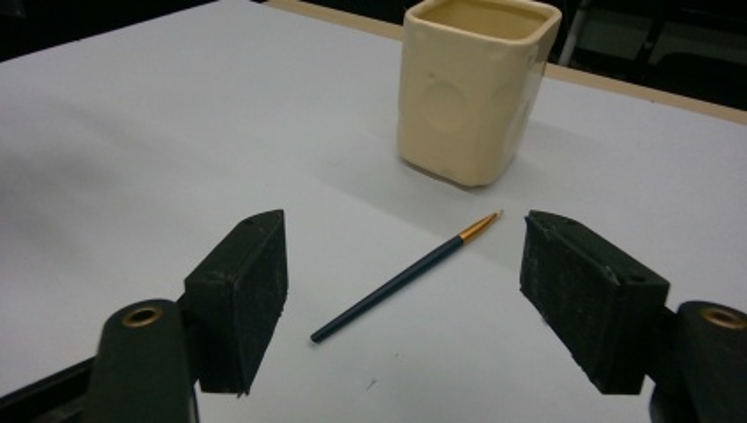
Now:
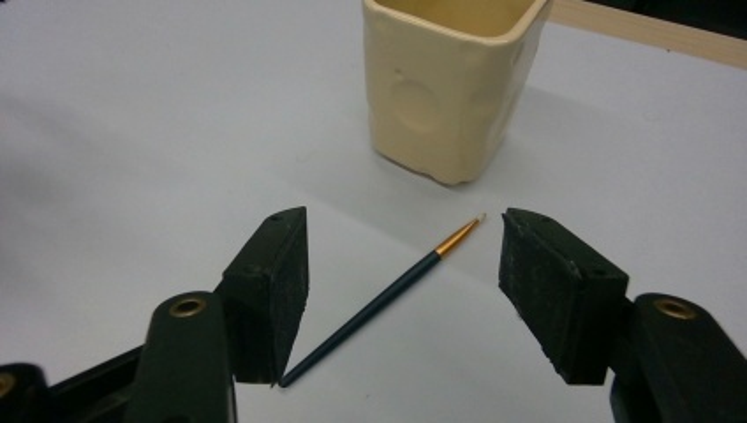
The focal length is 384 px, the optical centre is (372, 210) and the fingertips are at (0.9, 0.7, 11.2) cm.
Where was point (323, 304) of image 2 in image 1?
[349, 276]
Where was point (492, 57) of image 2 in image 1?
[512, 55]
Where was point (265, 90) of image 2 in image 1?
[302, 113]
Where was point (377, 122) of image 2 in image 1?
[407, 128]
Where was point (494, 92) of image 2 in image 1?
[513, 90]
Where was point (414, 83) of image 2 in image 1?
[445, 85]
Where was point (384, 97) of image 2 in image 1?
[416, 102]
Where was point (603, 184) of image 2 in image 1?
[607, 195]
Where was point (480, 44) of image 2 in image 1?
[503, 45]
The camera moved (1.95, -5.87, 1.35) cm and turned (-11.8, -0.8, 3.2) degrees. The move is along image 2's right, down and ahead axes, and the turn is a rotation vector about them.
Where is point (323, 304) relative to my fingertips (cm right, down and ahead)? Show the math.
In image 1: (349, 276)
Lens distortion: small
Corrected for the turn = (349, 276) rotated by (11.8, 0.8, -3.2) degrees = (356, 197)
Shift in y = 197 − 304 = -107 px
Pixels from centre = 197 − 210 = -13 px
Depth = (focal length × move down − pixels from centre × move ahead) / shift = (384 × (-5.87) − (-13) × 1.35) / (-107) = (-2254.08 − (-17.55)) / (-107) = -2236.53 / (-107) = 20.9 cm
Right of the camera = (x − centre x) × depth / focal length = (323 − 372) × 20.9 / 384 = -2.7 cm
Down from the camera = (y − centre y) × depth / focal length = (304 − 210) × 20.9 / 384 = 5.1 cm
Offset = (right, down, depth) − fingertips = (-2.7, 5.1, 20.9) − (0.9, 0.7, 11.2) = (-3.6, 4.4, 9.7) cm
Would the fingertips close on that exact spot? no
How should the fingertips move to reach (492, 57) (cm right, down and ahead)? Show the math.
In image 1: (512, 55)
Lens distortion: small
Corrected for the turn = (512, 55) rotated by (11.8, 0.8, -3.2) degrees = (523, -57)
Shift in y = -57 − 57 = -114 px
Pixels from centre = -57 − 210 = -267 px
Depth = (focal length × move down − pixels from centre × move ahead) / shift = (384 × (-5.87) − (-267) × 1.35) / (-114) = (-2254.08 − (-360.45)) / (-114) = -1893.63 / (-114) = 16.6 cm
Right of the camera = (x − centre x) × depth / focal length = (492 − 372) × 16.6 / 384 = 5.2 cm
Down from the camera = (y − centre y) × depth / focal length = (57 − 210) × 16.6 / 384 = -6.6 cm
Offset = (right, down, depth) − fingertips = (5.2, -6.6, 16.6) − (0.9, 0.7, 11.2) = (4.3, -7.3, 5.4) cm
Would the fingertips close on that exact spot? no
